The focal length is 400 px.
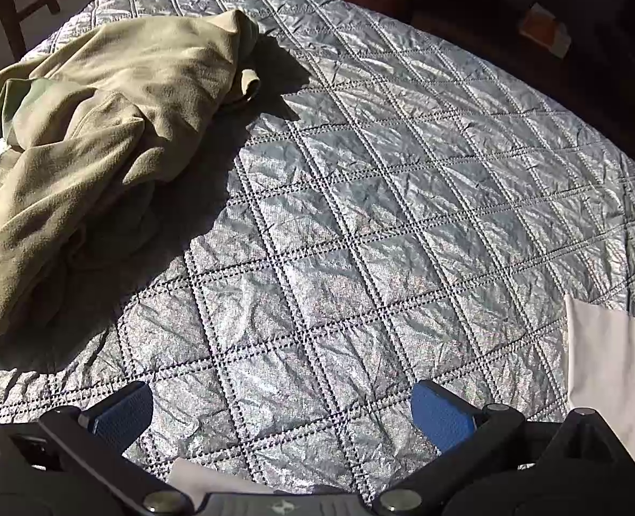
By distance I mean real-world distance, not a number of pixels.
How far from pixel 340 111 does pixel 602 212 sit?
27.2 centimetres

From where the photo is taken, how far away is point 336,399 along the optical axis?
0.207 metres

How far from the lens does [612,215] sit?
32.2 cm

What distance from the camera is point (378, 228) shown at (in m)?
0.266

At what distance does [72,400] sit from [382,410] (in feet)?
0.570

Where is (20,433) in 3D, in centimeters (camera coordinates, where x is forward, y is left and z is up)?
(7.2, 7.3, -4.2)

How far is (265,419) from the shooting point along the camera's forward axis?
0.644ft

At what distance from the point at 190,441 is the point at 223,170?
0.584ft

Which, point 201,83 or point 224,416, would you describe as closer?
point 224,416

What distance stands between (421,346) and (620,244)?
9.92 inches

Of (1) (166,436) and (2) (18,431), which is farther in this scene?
(1) (166,436)

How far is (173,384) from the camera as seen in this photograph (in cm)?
19.6

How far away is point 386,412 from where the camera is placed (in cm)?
20.9

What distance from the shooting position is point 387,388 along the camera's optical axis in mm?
215

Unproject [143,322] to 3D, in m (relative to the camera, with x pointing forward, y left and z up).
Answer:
(0.209, 0.097, -0.036)

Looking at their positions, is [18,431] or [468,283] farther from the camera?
[468,283]

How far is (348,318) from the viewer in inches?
9.15

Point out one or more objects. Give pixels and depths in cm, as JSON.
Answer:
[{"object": "olive garment", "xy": [96, 140], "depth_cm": 21.8}]
